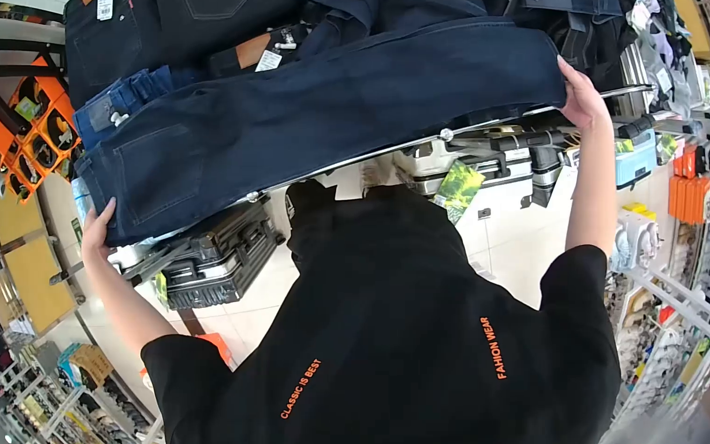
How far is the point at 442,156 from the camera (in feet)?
2.44

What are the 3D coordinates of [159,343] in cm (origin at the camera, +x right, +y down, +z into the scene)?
(-29.3, 18.9, 33.3)

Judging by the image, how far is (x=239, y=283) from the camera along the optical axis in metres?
0.92

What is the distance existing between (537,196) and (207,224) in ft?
4.16

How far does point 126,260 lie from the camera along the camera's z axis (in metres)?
0.87

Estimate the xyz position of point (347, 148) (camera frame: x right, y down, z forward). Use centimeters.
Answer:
(-1.4, -13.2, 50.8)

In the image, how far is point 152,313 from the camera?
15.34 inches

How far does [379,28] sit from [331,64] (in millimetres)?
101

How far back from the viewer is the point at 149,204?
0.43 metres

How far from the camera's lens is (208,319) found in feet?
5.47

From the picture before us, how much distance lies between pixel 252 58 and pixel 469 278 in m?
0.56

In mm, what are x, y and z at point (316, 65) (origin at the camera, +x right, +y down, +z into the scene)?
(-65, -264, 430)

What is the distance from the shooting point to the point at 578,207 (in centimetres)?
34.8

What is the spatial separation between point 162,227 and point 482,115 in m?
0.64

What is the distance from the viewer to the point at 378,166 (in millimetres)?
1278

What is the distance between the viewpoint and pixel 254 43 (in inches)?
19.12
